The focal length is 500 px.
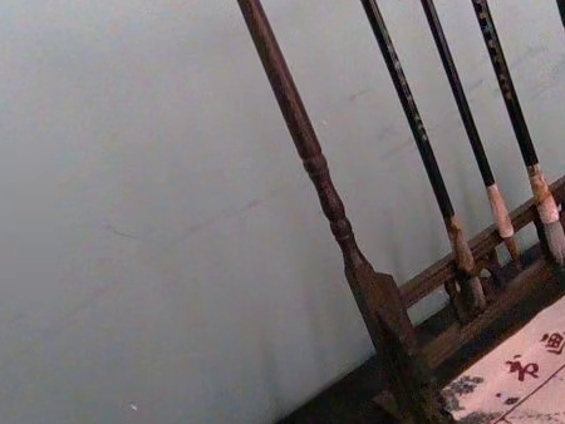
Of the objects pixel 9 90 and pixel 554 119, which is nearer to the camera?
pixel 9 90

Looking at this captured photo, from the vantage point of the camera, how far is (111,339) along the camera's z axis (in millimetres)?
362

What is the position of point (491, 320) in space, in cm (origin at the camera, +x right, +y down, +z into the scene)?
(11.9, 6.2, 28.0)

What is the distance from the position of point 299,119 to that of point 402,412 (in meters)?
0.16

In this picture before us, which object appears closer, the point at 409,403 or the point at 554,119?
the point at 409,403

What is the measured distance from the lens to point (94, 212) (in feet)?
1.13

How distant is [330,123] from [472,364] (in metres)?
0.20

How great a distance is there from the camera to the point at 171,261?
1.200ft

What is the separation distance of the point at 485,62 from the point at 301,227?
228 mm

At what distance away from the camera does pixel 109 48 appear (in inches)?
13.02

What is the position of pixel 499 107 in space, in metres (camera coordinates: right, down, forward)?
(0.200, -0.097, 0.446)

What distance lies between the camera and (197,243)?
37.1cm

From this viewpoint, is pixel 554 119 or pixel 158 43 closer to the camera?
pixel 158 43

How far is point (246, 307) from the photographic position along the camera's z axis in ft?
1.28

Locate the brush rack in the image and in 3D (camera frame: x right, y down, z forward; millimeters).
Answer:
(310, 149), at (13, -28, 221)

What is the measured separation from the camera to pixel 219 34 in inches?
13.87

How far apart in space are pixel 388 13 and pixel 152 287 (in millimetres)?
285

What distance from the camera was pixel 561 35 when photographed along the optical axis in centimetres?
45.9
